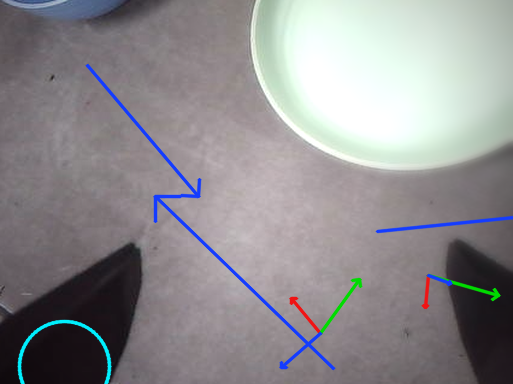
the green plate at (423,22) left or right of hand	right
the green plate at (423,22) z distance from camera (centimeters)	35.0
